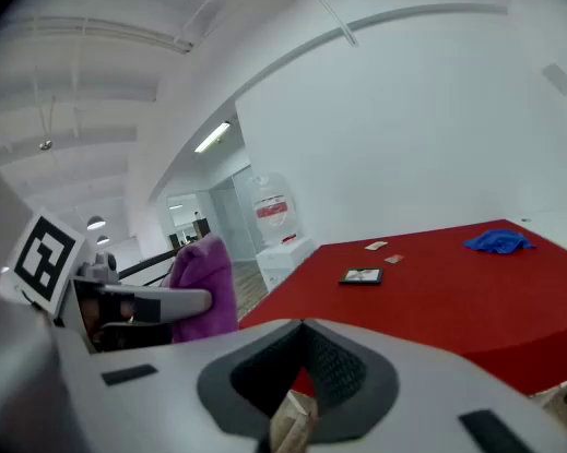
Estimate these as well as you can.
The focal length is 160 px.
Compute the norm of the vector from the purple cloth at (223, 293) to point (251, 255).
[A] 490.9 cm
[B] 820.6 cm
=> [A] 490.9 cm
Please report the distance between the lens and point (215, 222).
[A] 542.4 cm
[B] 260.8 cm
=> [A] 542.4 cm
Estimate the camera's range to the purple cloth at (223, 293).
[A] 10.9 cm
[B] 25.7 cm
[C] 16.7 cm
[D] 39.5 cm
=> [C] 16.7 cm
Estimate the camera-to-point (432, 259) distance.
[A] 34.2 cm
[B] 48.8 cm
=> [B] 48.8 cm
